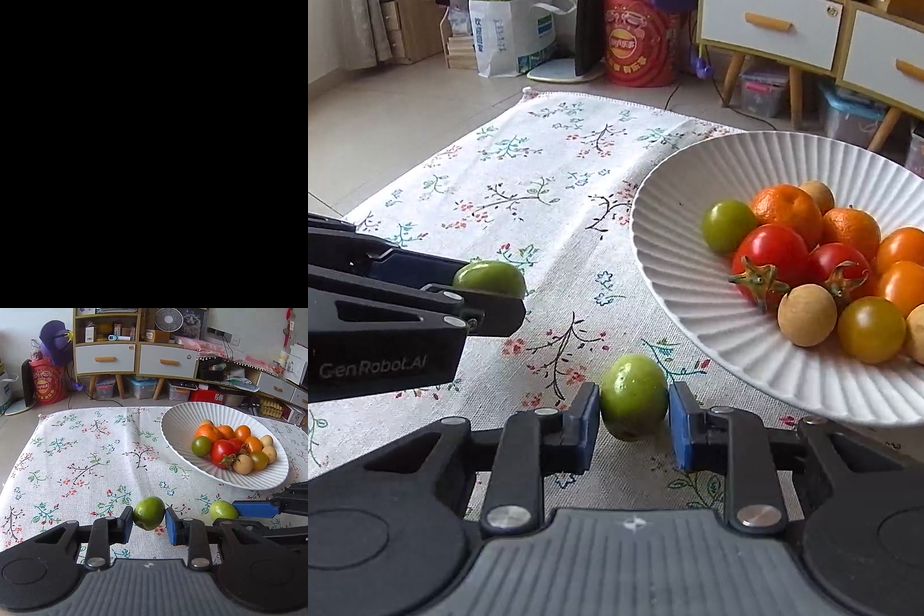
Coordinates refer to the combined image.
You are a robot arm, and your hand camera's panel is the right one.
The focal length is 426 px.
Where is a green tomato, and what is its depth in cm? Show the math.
Position in the image: (726, 225)
Edges: (707, 244), (747, 205)
Apparent size = √((747 - 707)² + (244 - 205)²) = 56 px
Physical size ≈ 2.7 cm
Depth = focal length × physical size / apparent size = 426 × 2.7 / 56 = 20.5 cm
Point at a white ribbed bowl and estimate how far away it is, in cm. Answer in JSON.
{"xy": [665, 225], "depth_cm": 20.5}
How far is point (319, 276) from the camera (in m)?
0.095
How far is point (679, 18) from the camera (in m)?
1.093
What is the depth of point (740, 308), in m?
0.182
